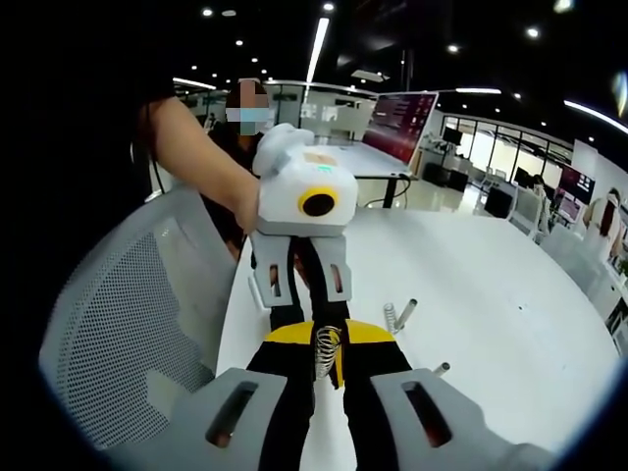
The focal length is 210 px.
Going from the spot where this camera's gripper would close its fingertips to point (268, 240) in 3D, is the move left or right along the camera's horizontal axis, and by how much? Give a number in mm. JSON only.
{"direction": "left", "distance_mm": 47}

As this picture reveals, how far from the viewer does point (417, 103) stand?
455mm

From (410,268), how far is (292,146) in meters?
0.360

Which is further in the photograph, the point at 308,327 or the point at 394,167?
the point at 394,167

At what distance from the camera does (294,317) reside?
0.140 m

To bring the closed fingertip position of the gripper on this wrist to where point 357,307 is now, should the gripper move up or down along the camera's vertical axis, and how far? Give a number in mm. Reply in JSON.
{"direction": "down", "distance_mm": 56}

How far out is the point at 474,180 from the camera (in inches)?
177.45

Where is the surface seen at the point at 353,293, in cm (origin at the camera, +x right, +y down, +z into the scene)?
(5.2, 10.3, 33.1)

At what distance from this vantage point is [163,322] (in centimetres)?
16.5

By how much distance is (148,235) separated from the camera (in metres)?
0.183

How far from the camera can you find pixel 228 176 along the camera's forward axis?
20.5 cm

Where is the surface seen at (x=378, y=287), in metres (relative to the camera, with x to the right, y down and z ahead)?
(0.099, 0.097, 0.349)

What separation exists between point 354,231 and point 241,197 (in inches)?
13.97

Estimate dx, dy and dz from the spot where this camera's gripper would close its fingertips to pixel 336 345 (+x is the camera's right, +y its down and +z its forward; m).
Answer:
(0.006, 0.019, 0.007)

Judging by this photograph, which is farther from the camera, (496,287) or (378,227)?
(378,227)

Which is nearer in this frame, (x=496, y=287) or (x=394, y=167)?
(x=496, y=287)

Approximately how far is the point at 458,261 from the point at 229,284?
0.516m

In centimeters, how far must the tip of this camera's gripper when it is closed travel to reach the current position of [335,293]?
3.6

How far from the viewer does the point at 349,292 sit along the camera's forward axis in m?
0.163

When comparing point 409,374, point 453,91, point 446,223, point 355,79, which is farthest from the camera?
point 355,79

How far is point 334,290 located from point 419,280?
0.283 meters

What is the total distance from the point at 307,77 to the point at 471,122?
4.891m

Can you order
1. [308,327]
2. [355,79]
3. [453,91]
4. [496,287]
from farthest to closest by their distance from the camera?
1. [355,79]
2. [453,91]
3. [496,287]
4. [308,327]

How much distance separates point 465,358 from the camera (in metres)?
0.212

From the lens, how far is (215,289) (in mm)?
279

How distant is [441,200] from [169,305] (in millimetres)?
4222

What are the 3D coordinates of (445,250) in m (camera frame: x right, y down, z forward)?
(0.325, 0.050, 0.478)
